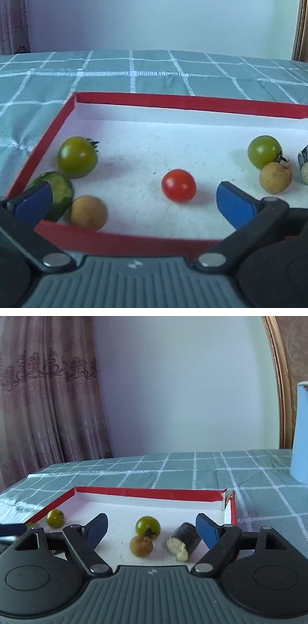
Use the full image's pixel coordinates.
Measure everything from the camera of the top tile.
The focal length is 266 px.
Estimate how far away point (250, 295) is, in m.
0.05
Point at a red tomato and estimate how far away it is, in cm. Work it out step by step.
Position in the image: (178, 185)
Edges: (164, 193), (194, 178)
Size in pixels = √((194 - 164)² + (193 - 178)²) = 34 px
Physical size ≈ 2.6 cm
Distance = focal length × physical size / size in pixels = 266 × 2.6 / 34 = 20.3 cm
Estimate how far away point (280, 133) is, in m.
0.29
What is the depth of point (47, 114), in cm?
32.1
